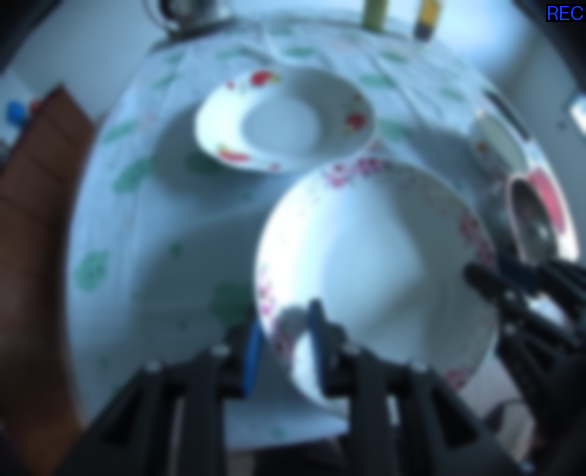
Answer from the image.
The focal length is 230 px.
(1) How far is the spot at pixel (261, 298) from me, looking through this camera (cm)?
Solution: 11.4 cm.
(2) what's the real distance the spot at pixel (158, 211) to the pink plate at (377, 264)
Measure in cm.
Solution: 19.9 cm.
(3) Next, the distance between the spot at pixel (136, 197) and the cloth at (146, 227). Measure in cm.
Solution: 4.4 cm.
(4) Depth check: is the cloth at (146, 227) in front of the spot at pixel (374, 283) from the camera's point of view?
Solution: No.
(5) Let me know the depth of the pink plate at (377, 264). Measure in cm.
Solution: 15.1 cm.
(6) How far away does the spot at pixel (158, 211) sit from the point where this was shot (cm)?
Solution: 19.0 cm.
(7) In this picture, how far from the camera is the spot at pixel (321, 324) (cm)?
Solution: 9.7 cm.
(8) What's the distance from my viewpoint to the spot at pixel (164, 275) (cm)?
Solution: 17.2 cm.
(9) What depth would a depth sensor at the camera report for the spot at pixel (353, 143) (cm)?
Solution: 17.7 cm.
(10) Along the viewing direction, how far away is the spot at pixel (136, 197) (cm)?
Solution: 19.6 cm.
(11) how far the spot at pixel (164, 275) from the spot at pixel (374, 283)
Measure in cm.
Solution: 16.8 cm.
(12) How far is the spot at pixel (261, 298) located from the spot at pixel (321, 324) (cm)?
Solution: 3.5 cm.
